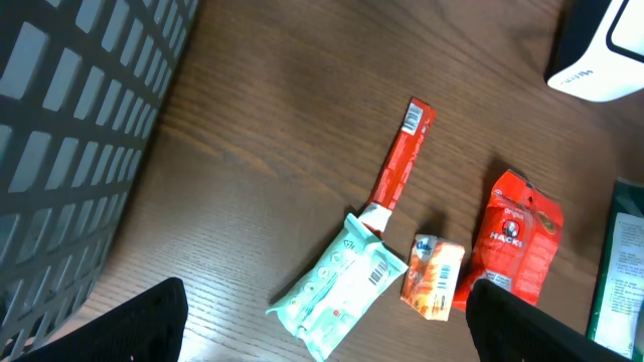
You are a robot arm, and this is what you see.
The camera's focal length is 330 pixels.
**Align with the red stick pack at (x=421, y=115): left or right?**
Right

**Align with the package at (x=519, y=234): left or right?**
Right

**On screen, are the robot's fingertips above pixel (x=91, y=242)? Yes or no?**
No

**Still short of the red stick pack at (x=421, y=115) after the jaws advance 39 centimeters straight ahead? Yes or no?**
No

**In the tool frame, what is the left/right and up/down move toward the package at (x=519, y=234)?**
20.0 centimeters to the right; 12.3 centimeters down

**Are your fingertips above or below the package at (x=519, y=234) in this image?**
Below

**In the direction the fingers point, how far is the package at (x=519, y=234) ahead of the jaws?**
20.4 centimeters

